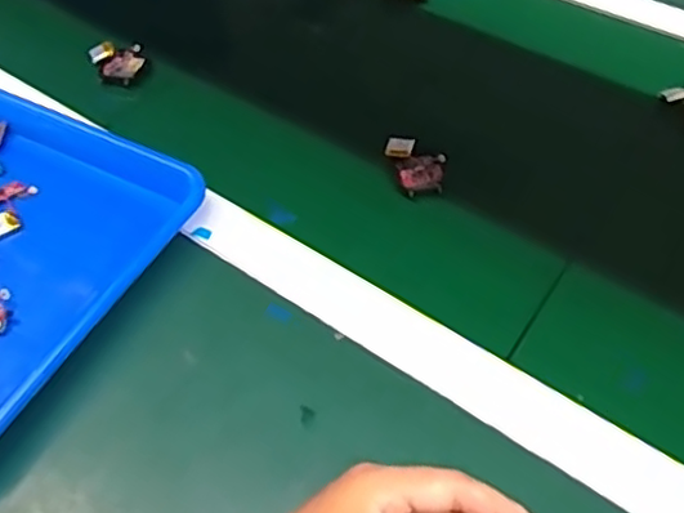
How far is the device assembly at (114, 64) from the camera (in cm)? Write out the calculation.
Edge pixels: (89, 58), (148, 58)
True size ~ 5.3 cm
Apparent size = 148 - 89 = 59 px
Focal length ~ 770 px
Depth = focal length * true size / apparent size = 770 * 5.3 / 59 = 69.2 cm
